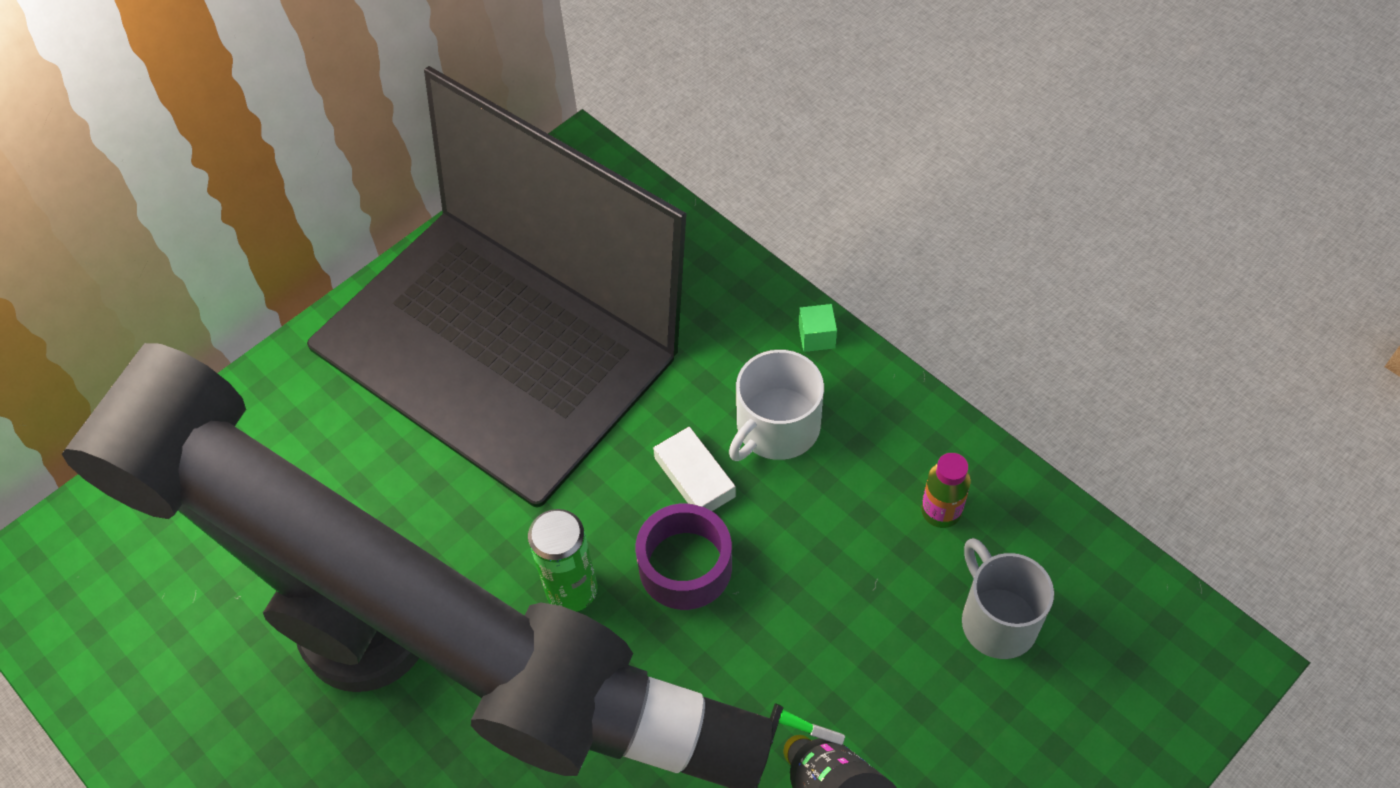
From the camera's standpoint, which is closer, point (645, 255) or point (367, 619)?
point (367, 619)

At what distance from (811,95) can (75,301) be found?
5.918 ft

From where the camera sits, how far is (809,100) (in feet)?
9.36

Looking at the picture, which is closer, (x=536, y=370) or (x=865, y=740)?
(x=865, y=740)

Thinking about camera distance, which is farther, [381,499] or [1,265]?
[381,499]

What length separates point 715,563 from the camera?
4.598 feet

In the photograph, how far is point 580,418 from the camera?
148.5cm

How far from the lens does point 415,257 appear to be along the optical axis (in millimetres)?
1610

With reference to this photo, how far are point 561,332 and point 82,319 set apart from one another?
1.635 ft

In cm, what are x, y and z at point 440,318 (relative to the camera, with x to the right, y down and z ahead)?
(-29.8, -8.7, 156.2)

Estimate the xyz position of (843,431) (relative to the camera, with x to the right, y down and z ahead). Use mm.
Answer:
(156, 41, 1479)

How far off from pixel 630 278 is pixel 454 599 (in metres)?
0.50

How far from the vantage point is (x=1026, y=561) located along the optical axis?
1.30 m

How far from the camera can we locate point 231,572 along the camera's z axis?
1415 millimetres

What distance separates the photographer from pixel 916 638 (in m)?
1.35

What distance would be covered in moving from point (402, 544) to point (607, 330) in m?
0.50

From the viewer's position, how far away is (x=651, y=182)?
167.4cm
